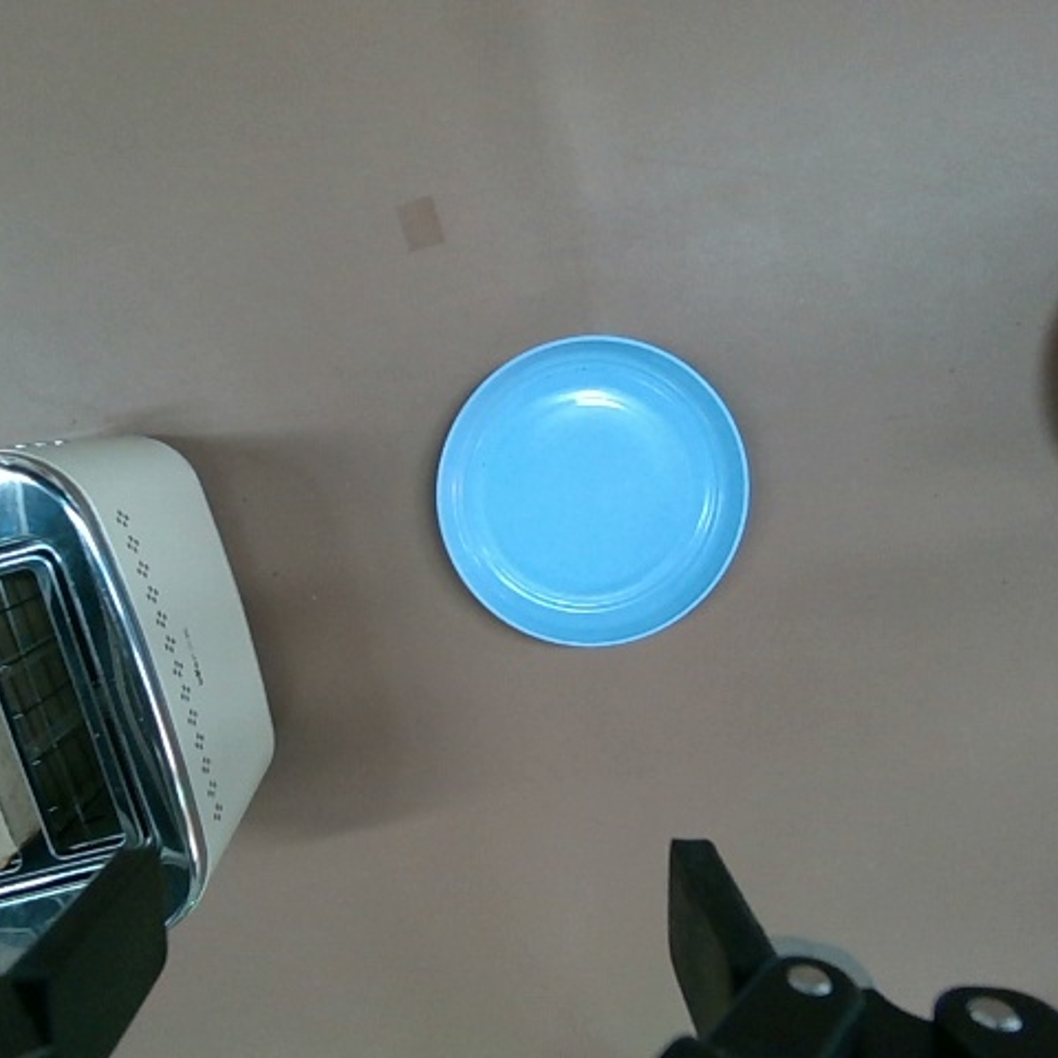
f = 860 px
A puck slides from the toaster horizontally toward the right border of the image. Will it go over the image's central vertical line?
yes
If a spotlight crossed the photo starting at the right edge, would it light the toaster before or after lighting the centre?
after
